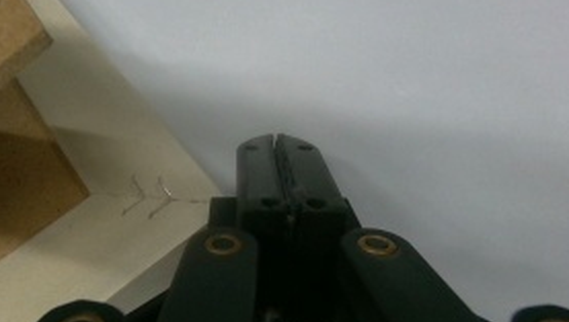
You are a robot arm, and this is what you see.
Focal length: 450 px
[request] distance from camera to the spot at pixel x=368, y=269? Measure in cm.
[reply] Somewhere near 6.8 cm.
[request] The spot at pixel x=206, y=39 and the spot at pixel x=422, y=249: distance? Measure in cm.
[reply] Roughly 9.1 cm in a straight line.
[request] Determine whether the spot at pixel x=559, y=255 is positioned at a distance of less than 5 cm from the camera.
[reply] No
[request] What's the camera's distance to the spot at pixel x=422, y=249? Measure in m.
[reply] About 0.114 m from the camera.
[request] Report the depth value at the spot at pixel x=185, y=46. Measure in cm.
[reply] It's roughly 14.5 cm from the lens.
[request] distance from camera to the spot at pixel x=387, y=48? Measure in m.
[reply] The spot at pixel x=387, y=48 sits about 0.140 m away.
